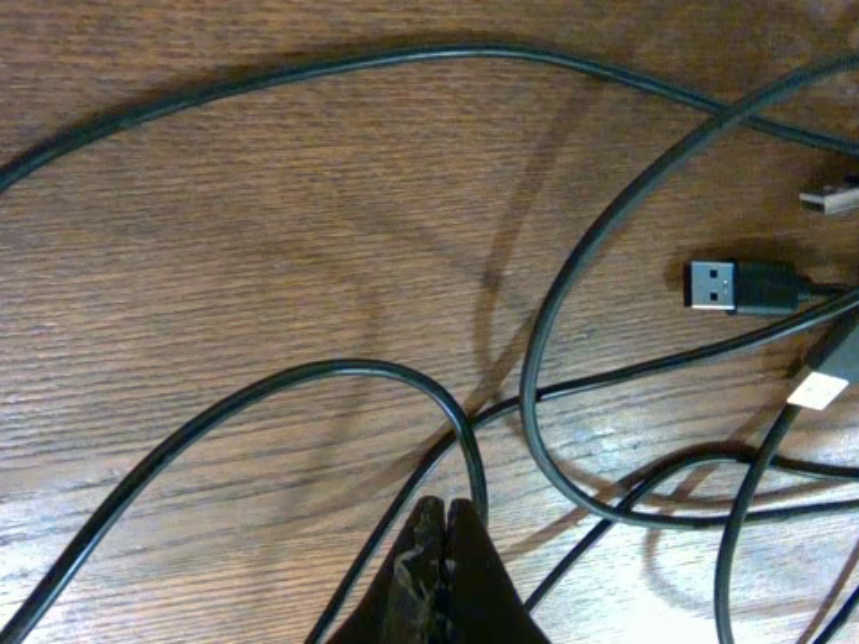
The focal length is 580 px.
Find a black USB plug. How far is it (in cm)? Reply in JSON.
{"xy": [736, 287], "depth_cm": 15.3}
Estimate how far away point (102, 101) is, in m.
0.117
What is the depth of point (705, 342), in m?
0.164
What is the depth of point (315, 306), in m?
0.138
